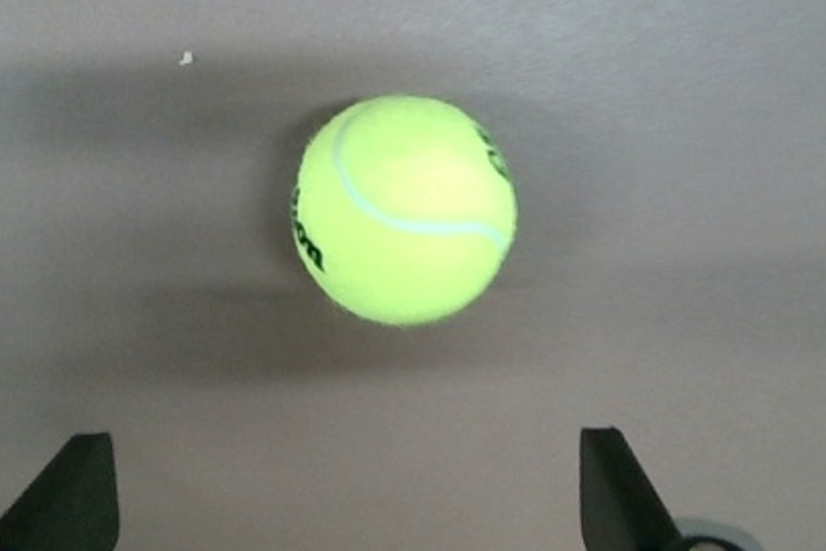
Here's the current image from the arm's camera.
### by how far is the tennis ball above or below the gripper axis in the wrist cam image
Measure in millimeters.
up: 42 millimetres

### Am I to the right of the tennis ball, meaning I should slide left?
nope

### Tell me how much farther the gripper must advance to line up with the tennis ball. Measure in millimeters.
59 millimetres

